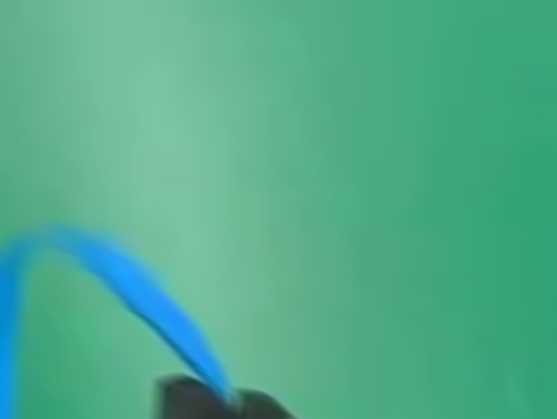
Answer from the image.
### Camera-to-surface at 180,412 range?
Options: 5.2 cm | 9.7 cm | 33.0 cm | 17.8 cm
9.7 cm

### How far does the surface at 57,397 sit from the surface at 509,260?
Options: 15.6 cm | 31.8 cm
15.6 cm

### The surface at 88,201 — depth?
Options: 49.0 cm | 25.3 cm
25.3 cm

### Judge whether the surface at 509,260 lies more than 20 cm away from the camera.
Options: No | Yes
Yes

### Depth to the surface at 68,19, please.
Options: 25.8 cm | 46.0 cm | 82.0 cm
25.8 cm

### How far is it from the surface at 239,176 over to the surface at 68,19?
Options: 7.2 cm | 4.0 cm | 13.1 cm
7.2 cm

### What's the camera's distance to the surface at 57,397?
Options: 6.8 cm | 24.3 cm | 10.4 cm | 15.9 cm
24.3 cm

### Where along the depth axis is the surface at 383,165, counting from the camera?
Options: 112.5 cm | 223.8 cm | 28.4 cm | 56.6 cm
28.4 cm

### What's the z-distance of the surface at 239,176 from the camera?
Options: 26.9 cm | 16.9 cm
26.9 cm

